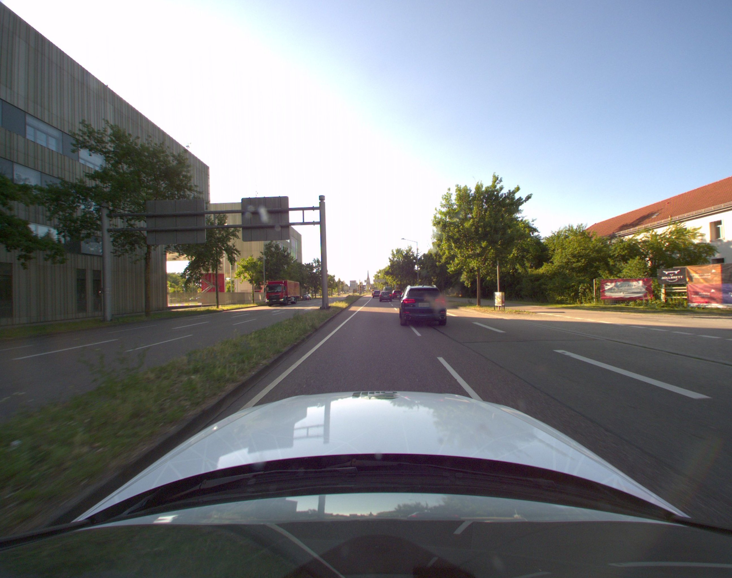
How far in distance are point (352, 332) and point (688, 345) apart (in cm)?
938

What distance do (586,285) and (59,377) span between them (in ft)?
90.3

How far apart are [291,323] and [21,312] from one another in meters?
22.7

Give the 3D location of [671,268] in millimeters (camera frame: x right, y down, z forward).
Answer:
(19099, -1202, 17406)

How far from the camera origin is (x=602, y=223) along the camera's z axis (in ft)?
156

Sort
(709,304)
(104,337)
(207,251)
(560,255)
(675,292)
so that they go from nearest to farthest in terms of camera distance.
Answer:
(104,337), (709,304), (675,292), (560,255), (207,251)

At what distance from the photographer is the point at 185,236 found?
18.7m

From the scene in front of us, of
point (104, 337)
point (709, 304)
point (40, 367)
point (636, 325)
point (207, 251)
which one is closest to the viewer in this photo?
point (40, 367)

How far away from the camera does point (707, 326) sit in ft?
32.0

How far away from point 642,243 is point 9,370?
37154 millimetres

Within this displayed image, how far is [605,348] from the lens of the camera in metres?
6.93

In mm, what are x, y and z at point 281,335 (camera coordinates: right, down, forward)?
(-2537, 1359, 7796)

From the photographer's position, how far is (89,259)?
78.7ft

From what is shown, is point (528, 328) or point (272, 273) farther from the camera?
point (272, 273)

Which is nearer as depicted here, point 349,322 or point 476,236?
point 349,322

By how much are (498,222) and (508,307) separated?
6.46 meters

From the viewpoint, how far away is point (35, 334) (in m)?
13.3

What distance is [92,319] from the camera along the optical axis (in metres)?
20.5

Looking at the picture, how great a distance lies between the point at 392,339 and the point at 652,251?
25.4 metres

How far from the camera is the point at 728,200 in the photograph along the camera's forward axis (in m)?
25.6

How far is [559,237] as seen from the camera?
28.1 m

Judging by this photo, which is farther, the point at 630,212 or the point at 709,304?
the point at 630,212

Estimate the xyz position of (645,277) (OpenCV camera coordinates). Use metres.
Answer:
(18.82, -0.70, 18.79)
